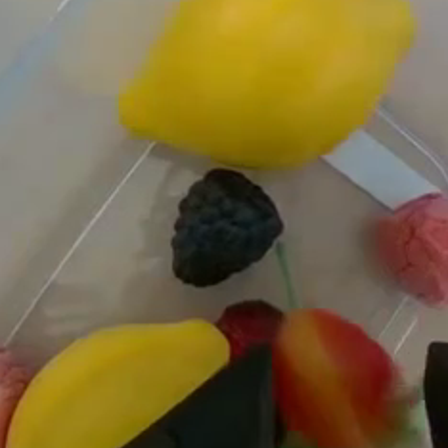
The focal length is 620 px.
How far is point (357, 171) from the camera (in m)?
0.161
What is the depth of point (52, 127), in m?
0.149
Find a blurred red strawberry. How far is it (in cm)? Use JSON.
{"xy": [334, 391], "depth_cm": 11.2}
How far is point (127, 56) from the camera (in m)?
0.151
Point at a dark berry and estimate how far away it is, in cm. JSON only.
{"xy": [228, 226], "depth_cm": 13.7}
